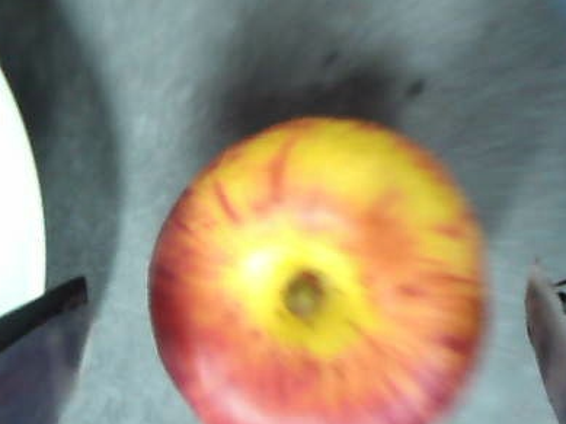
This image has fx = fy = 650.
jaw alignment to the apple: 1 mm to the right and 8 mm up
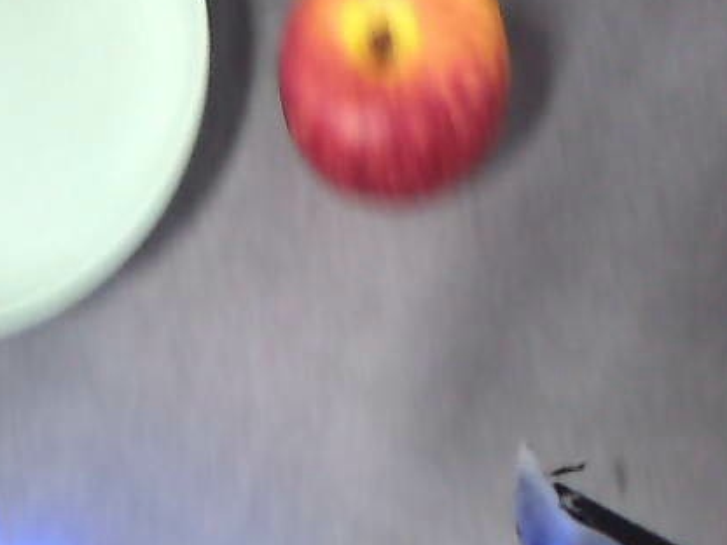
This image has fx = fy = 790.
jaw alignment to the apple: 40 mm to the right and 64 mm up
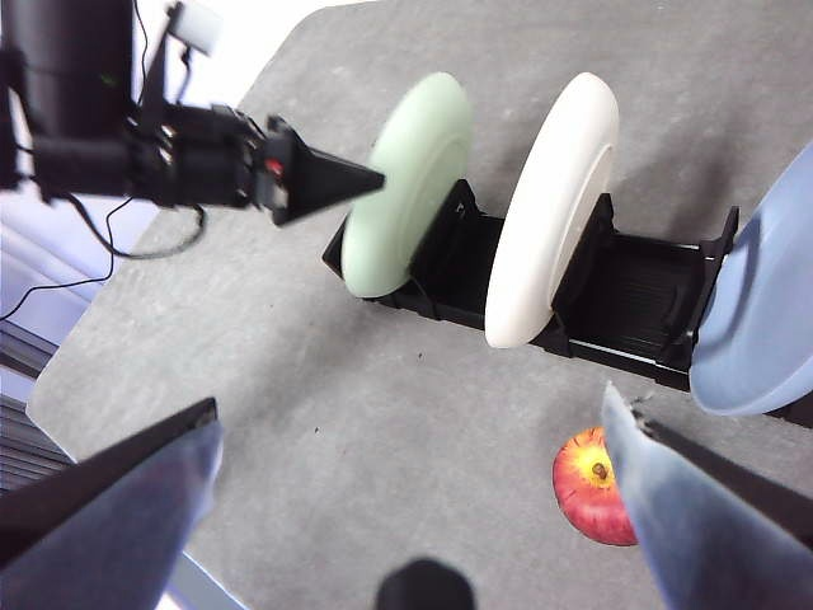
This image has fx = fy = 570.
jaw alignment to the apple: 105 mm to the right and 164 mm down
